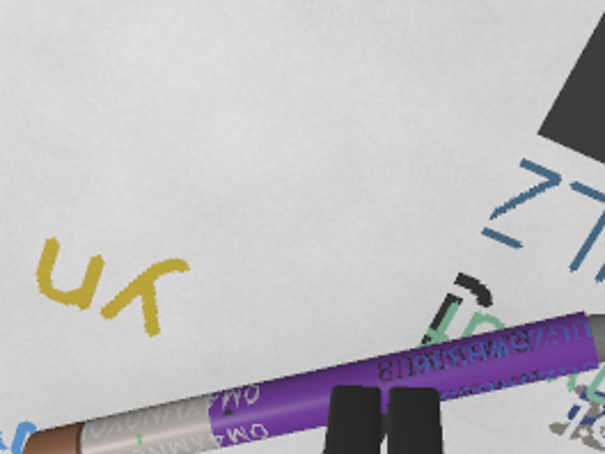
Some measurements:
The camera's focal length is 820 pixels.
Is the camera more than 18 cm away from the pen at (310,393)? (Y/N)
N
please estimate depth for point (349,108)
~12.0 cm
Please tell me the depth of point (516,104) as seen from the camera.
~11.7 cm
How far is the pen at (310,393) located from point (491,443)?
~3.6 cm
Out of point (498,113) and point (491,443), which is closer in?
point (498,113)
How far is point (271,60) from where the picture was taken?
~11.8 cm
